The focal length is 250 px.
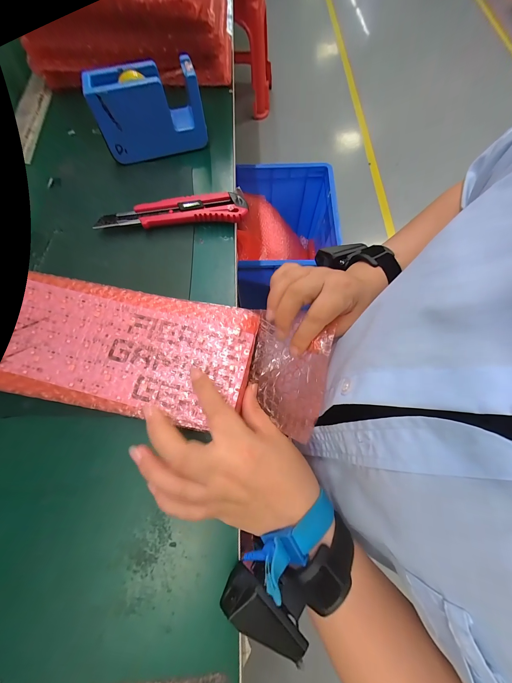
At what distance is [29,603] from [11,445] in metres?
0.129

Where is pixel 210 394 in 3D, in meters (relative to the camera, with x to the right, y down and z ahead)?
(-0.036, 0.043, 0.200)

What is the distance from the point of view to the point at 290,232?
1.011 meters

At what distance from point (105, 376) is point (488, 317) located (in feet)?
0.938

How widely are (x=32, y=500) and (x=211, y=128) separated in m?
0.522

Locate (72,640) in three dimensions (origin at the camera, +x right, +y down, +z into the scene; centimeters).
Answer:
(-14.1, 23.0, 19.1)

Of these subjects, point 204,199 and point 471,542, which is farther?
point 204,199

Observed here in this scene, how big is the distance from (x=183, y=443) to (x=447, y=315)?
0.186 metres

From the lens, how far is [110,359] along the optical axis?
236 millimetres

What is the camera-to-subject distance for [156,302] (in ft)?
0.832

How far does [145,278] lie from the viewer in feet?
0.997

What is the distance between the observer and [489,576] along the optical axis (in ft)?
0.344

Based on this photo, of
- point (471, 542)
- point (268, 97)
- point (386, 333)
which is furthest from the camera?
point (268, 97)

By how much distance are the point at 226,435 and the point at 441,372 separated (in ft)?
0.475

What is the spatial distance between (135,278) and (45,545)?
0.273 metres

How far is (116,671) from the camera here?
0.601 ft

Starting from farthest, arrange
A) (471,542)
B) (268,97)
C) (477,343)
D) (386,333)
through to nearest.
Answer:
1. (268,97)
2. (386,333)
3. (477,343)
4. (471,542)

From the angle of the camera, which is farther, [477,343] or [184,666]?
[184,666]

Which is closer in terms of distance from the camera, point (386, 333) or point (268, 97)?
point (386, 333)

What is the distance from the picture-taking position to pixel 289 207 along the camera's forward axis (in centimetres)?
97.6

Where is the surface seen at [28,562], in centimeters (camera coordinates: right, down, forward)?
(-19.3, 18.7, 21.0)

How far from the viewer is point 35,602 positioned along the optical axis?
0.654ft

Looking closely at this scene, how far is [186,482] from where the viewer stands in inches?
6.75
